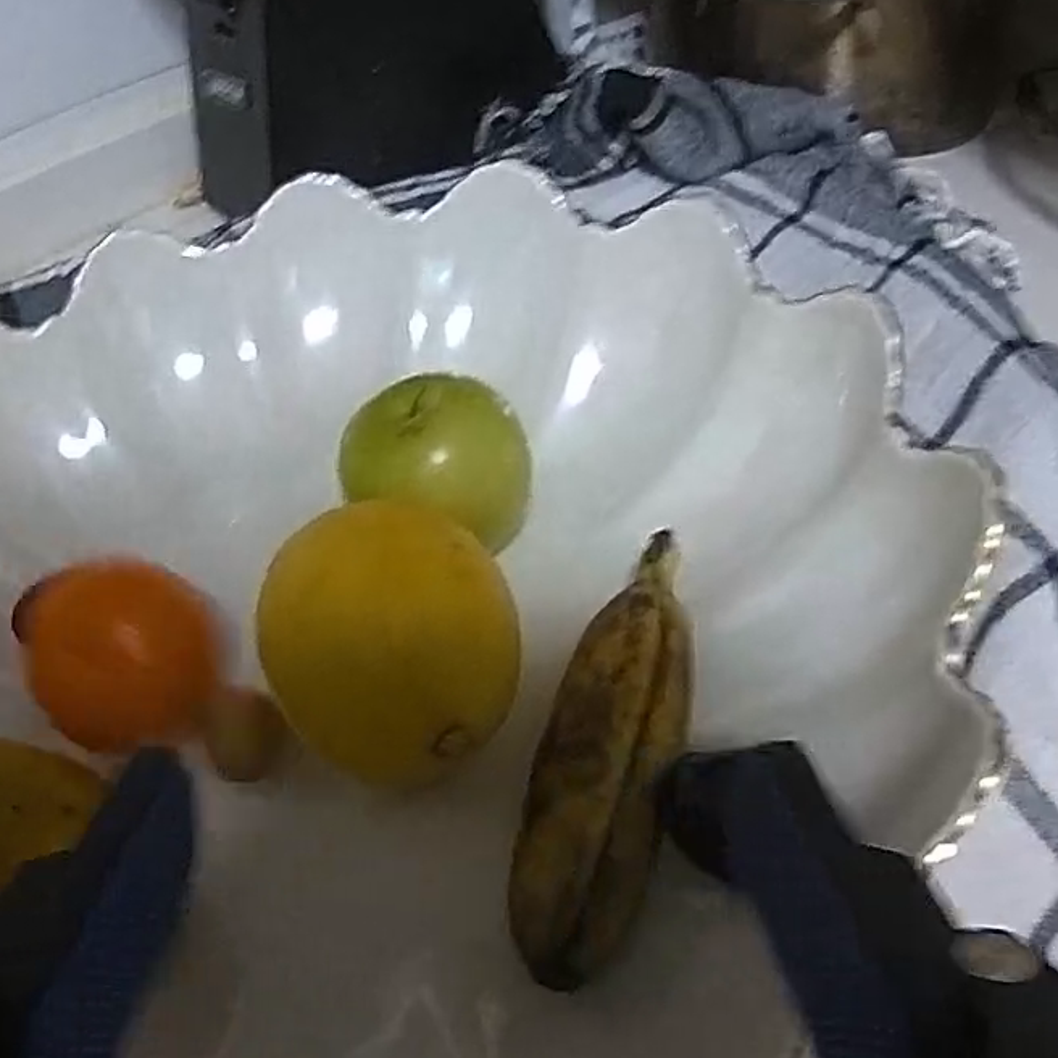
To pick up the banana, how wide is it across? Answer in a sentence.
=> From the image, the width of the banana is estimated at 2.6 centimeters.
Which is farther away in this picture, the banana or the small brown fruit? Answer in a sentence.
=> As for the banana and the small brown fruit, the farther away is the small brown fruit.
